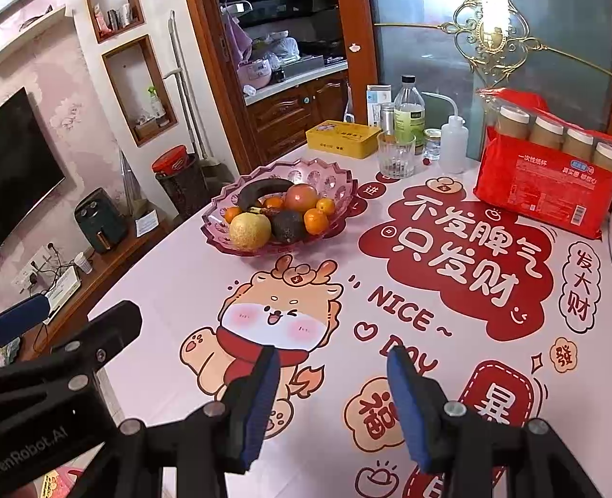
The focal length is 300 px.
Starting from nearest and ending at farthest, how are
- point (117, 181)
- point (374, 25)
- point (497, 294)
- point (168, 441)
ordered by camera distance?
point (168, 441), point (497, 294), point (374, 25), point (117, 181)

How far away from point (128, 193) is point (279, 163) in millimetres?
1383

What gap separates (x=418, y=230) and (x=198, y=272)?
39.4cm

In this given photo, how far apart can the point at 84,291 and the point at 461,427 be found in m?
1.632

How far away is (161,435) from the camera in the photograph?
70mm

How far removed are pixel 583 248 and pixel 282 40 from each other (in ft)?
6.017

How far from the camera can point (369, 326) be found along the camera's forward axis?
365mm

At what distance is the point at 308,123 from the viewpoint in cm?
172.4

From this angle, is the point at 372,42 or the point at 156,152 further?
the point at 156,152

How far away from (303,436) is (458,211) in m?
0.456

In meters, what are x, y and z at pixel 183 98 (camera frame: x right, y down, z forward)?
(-0.657, -0.803, 1.314)

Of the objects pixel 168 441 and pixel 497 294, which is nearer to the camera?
pixel 168 441

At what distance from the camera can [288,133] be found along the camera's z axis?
5.399ft

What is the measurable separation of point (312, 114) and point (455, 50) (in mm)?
1301

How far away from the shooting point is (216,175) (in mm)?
1629

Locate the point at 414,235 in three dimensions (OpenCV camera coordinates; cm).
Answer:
(18.0, -2.5, 46.6)

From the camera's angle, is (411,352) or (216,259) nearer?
(411,352)

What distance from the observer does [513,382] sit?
0.261m

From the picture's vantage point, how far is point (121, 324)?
0.108 meters

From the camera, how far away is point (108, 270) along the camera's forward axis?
1.255 meters

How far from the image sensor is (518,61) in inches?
15.81

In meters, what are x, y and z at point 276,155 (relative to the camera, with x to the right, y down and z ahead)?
(-0.179, -0.547, 1.648)

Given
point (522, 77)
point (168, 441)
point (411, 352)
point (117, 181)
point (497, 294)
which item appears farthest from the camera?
point (117, 181)
